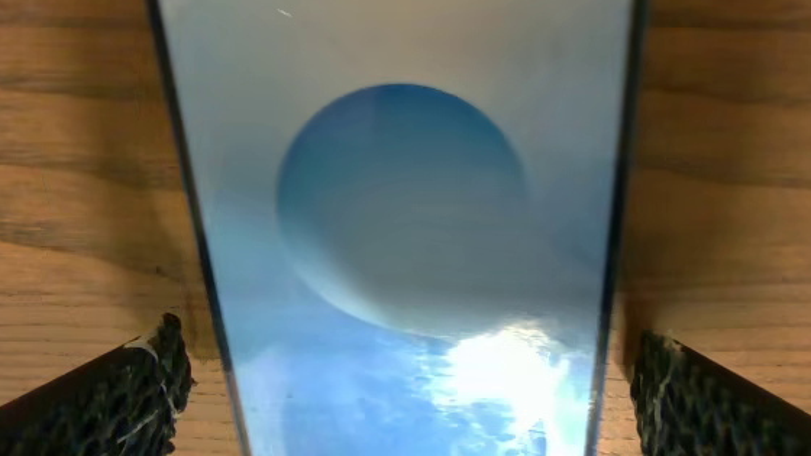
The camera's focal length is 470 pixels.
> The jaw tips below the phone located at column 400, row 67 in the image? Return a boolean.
true
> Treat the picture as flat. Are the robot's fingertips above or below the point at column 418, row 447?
above
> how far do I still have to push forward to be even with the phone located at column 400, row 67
1.1 centimeters
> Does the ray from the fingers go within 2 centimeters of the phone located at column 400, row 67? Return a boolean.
false
